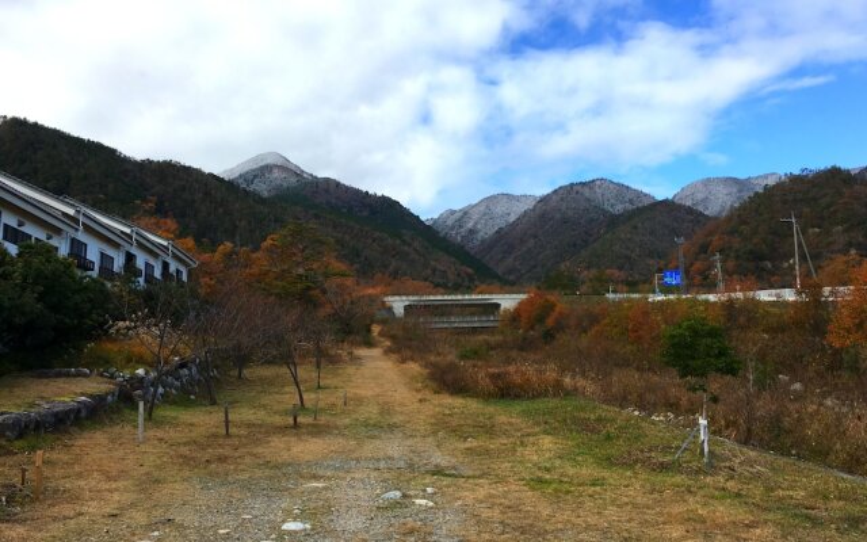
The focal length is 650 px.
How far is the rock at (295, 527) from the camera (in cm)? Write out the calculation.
Endpoints: (281, 526), (310, 526)
True span ≈ 29.4 cm
Apparent span = 310 - 281 = 29 px
Depth = focal length × true span / apparent span = 650 × 29.4 / 29 = 659.0 cm
